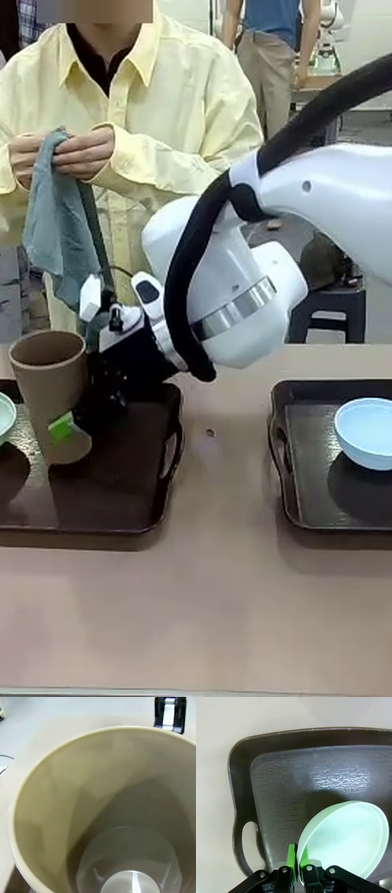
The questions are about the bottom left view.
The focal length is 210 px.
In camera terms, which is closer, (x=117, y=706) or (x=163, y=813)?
(x=163, y=813)

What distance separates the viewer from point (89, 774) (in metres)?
0.13

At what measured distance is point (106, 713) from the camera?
2346mm

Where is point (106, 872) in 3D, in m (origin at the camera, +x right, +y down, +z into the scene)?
(0.006, 0.066, 0.168)

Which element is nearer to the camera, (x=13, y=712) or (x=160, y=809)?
(x=160, y=809)

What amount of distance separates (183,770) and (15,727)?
2.78 metres

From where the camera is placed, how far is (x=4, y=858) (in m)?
0.26

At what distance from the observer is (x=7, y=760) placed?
1.96 m

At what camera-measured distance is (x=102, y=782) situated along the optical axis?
14.1 cm

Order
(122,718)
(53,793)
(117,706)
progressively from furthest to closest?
(117,706) > (122,718) > (53,793)

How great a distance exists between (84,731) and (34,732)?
204.9 centimetres

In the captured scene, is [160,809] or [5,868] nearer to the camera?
[160,809]

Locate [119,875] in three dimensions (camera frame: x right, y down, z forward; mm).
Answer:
(17, 69, 168)

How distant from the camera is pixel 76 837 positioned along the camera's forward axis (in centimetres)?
14.7

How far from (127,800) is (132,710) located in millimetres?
2428

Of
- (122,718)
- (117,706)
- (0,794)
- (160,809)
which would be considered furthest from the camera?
(117,706)

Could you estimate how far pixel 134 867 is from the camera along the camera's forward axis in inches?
6.60

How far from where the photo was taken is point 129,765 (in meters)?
0.14

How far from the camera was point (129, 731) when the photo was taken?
0.12 metres

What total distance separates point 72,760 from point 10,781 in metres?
0.29

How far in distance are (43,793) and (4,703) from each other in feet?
13.26

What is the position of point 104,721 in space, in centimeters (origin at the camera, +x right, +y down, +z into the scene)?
(1.1, -17.2, 46.8)

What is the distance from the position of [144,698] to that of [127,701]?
0.25 meters
